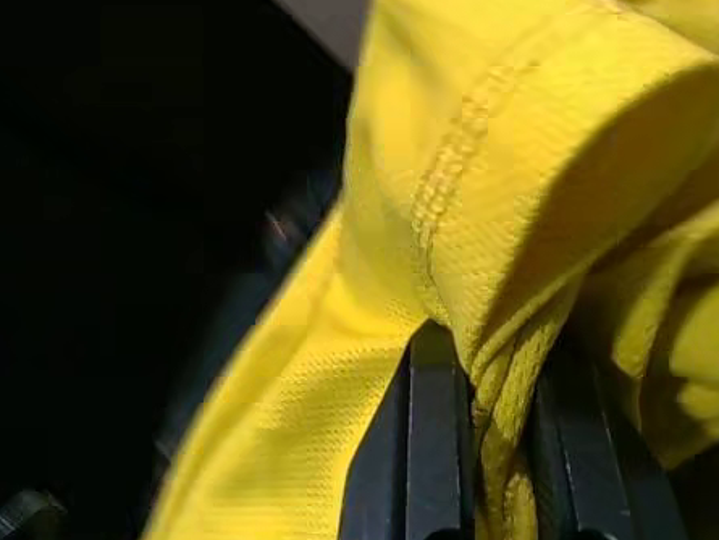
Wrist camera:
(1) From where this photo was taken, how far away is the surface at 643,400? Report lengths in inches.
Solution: I'd estimate 3.6in.
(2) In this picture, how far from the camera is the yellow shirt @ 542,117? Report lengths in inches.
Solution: It's 2.6in away.
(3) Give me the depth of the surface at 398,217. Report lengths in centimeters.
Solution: 8.8cm, roughly.
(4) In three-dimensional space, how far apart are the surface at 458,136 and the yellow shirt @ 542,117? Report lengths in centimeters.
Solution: About 1.1cm, straight-line.
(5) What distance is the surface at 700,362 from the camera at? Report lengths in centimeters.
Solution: Close to 8.4cm.
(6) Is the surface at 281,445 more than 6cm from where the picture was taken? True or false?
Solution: true
